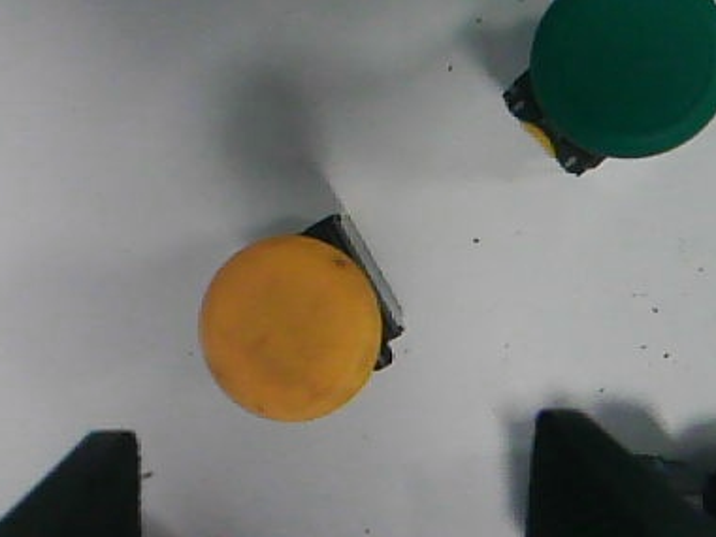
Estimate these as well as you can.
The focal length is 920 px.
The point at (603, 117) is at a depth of 18.4 cm.
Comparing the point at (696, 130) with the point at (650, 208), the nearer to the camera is the point at (696, 130).
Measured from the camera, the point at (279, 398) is 19.2 cm away.
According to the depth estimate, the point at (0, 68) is 27.6 cm from the camera.
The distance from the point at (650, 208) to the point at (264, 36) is 11.9 cm.
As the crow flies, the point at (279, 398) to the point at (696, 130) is 9.9 cm.
